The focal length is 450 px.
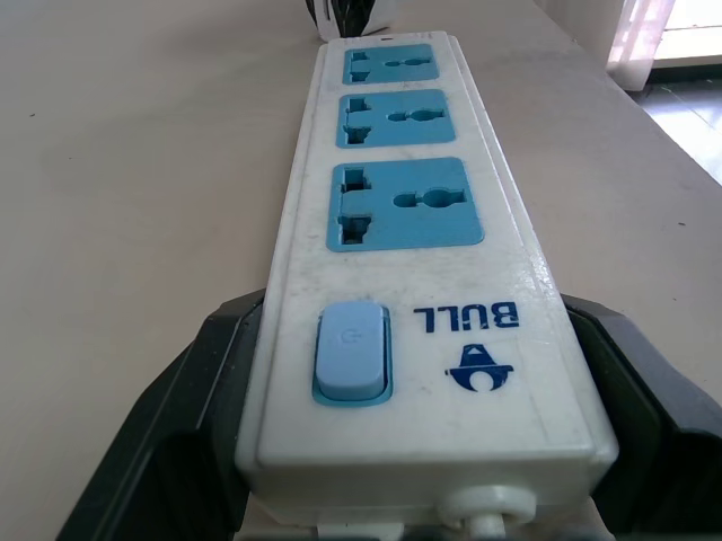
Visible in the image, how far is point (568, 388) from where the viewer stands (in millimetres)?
67

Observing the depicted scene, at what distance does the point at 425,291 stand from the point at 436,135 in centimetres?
5.9

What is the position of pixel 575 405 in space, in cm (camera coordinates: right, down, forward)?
(3.1, 2.0, 6.5)

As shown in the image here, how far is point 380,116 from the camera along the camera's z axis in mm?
134

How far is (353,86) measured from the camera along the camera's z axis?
15.3 centimetres

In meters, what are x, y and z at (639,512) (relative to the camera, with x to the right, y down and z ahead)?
(0.039, 0.034, 0.062)

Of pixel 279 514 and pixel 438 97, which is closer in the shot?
pixel 279 514

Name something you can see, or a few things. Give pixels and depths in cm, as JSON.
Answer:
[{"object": "pale blue switch", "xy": [351, 352], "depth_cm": 7.0}]

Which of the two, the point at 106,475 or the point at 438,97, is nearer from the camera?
the point at 106,475

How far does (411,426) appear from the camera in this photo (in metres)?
0.065

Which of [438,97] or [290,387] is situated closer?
[290,387]

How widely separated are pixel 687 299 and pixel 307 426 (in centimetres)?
11.2

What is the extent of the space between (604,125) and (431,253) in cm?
14.9

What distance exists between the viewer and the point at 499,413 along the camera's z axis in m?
0.065

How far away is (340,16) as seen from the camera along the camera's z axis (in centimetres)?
24.3

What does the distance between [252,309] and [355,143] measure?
0.232ft

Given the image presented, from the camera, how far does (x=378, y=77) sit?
0.516 ft

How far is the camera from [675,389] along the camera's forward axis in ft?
0.197
